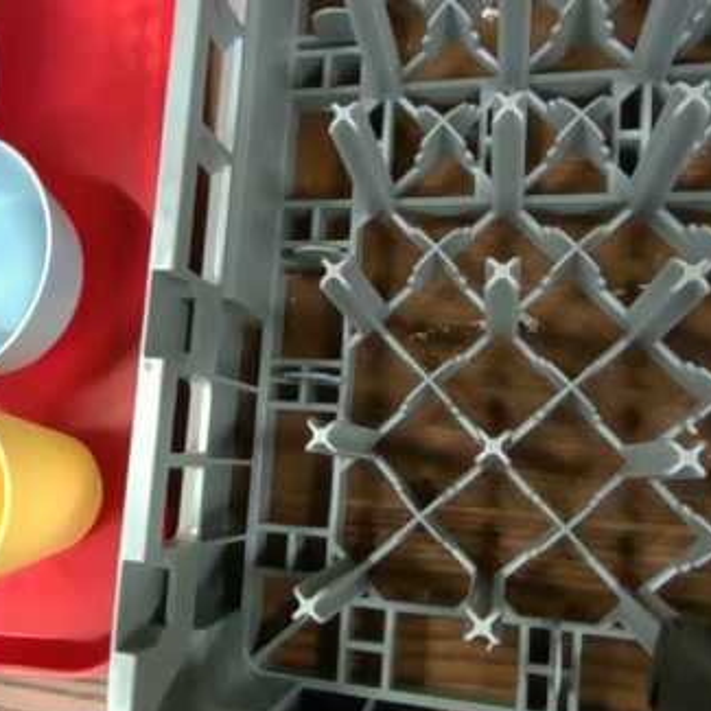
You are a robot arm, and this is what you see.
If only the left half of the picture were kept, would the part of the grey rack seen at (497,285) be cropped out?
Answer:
Yes.
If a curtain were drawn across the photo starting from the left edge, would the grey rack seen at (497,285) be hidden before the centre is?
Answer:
No.
